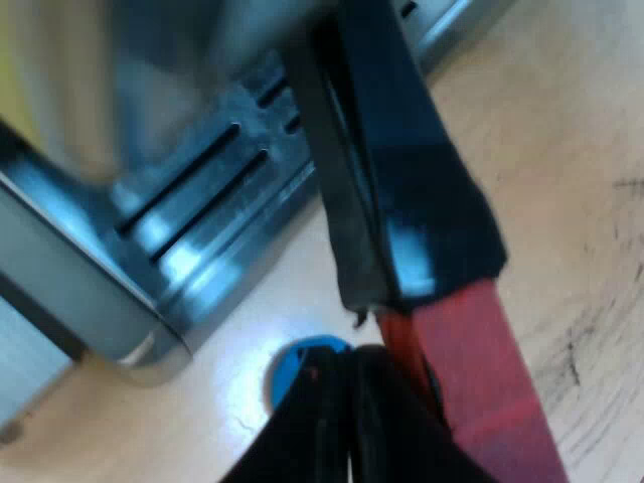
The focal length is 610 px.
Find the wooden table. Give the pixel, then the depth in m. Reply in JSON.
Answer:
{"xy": [574, 201], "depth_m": 0.367}

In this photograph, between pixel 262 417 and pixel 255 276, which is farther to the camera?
pixel 262 417

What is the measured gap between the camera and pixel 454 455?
0.257ft

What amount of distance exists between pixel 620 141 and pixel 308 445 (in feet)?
1.23

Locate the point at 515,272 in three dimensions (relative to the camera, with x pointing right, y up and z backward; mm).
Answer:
(104, -8, -343)

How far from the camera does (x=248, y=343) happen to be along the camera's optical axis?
0.933 ft

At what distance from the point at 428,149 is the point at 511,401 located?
46 millimetres

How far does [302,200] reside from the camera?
251 millimetres

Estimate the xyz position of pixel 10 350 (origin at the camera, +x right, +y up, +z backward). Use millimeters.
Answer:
(-107, -31, -206)

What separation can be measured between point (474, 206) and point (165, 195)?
0.487 feet

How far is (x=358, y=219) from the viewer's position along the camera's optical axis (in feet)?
0.36

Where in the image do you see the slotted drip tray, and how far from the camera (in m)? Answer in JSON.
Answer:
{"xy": [201, 201], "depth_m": 0.233}

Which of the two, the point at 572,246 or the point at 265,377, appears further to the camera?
the point at 572,246

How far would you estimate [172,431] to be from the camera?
0.871 feet

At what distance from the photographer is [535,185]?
14.19 inches

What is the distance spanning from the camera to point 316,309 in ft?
0.98

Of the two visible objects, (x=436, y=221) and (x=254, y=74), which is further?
(x=254, y=74)

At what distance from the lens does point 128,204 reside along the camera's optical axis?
8.80 inches

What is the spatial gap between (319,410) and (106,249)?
0.15 meters
